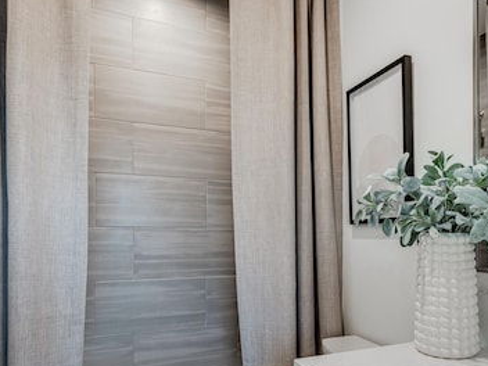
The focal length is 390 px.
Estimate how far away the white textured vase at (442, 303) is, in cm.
94.7
